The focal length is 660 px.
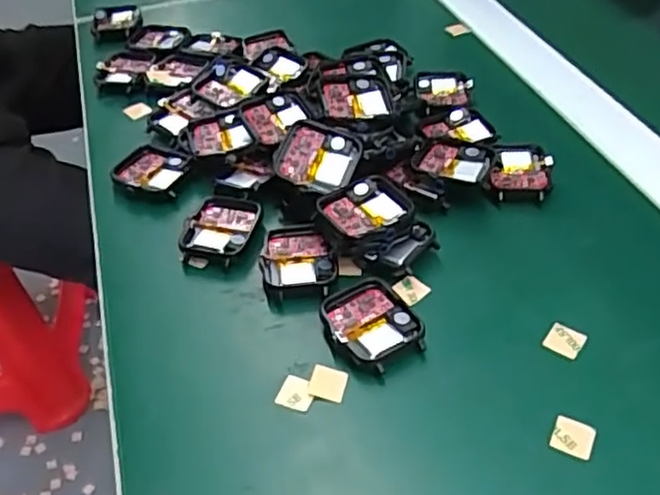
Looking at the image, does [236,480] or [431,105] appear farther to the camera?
[431,105]

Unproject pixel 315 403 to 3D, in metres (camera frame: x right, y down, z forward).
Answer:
(-0.006, 0.067, 0.284)

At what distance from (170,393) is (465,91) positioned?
275mm

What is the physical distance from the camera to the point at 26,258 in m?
0.727

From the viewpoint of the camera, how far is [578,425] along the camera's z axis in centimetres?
26.8

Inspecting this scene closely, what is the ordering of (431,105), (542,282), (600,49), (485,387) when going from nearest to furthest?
(485,387), (542,282), (431,105), (600,49)

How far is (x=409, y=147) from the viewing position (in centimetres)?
37.3

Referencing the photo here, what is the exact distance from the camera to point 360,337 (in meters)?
0.298

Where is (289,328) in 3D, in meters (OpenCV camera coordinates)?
(-0.019, 0.039, 0.317)

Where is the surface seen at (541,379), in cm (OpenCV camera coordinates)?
(9.3, 5.8, 28.9)

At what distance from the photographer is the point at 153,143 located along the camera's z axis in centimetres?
41.6

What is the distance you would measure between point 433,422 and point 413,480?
0.027m

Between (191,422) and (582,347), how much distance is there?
175 mm

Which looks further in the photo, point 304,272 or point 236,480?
point 304,272

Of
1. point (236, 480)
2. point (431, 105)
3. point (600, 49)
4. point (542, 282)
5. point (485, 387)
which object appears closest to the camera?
point (236, 480)

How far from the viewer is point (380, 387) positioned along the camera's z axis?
0.292 metres

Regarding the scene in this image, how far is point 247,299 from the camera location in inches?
12.99

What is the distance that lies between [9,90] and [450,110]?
0.592 metres

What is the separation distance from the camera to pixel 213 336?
31.4 centimetres

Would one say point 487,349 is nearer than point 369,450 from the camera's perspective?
No

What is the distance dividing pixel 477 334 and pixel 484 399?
34mm

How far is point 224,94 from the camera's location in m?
0.419

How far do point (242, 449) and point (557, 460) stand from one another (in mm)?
126
